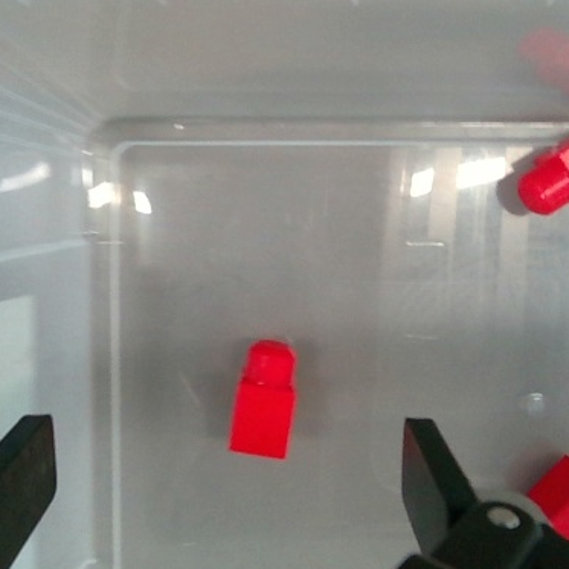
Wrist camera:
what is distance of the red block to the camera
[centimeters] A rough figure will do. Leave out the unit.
31

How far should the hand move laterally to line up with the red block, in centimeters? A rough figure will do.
right by 1

